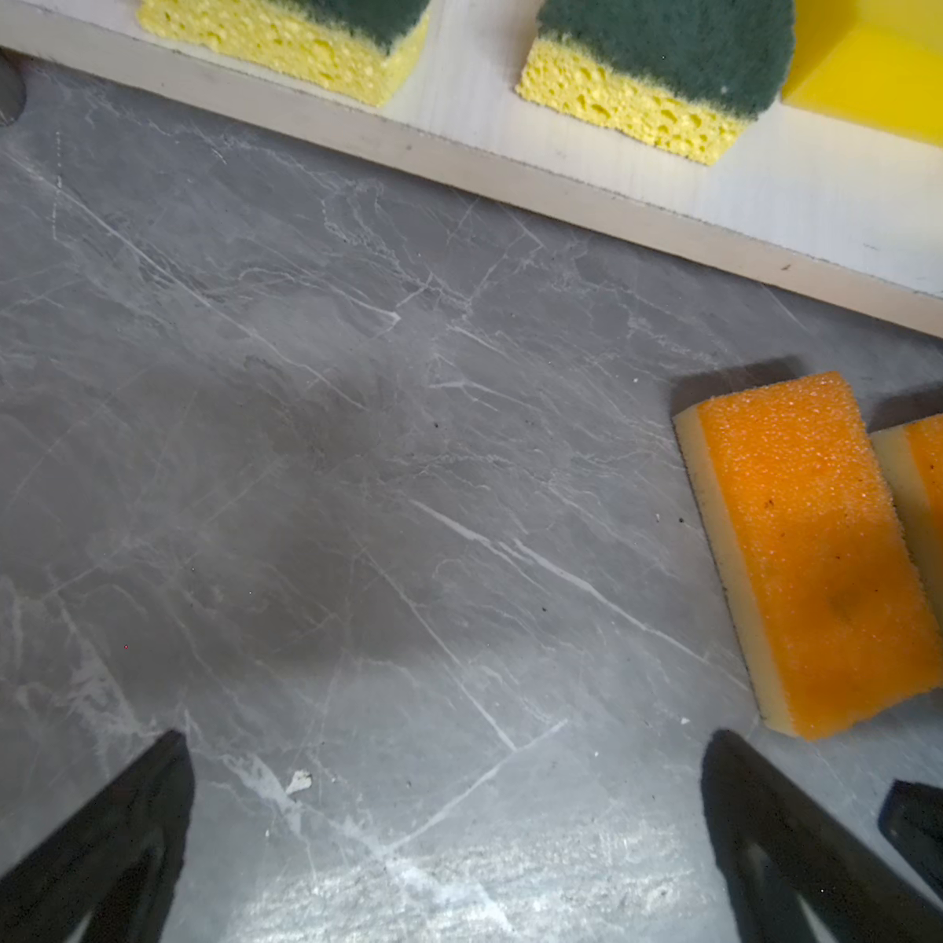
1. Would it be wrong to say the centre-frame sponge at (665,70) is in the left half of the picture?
yes
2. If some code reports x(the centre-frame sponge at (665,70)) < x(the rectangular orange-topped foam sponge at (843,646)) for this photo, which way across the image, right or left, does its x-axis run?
right
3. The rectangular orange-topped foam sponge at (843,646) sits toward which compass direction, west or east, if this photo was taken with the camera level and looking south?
west
